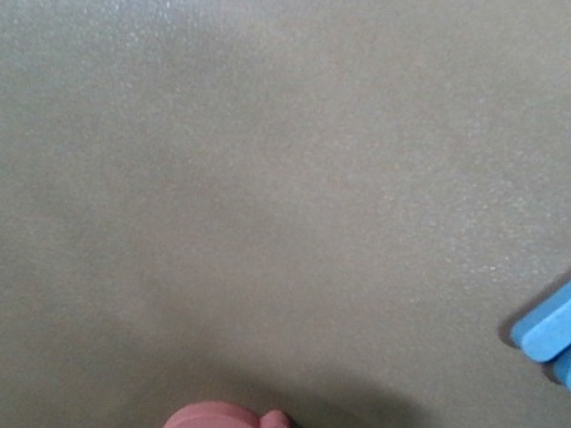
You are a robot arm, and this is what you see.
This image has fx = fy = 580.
As far as I can tell, the surface at (474, 322) is 14.3 cm from the camera.
Measured from the camera, the surface at (114, 267) is 14.2 cm away.
The distance from the camera to the surface at (462, 278) comes out to 14.2 cm.
distance from the surface at (474, 322) to the surface at (23, 109) is roughly 12.2 cm
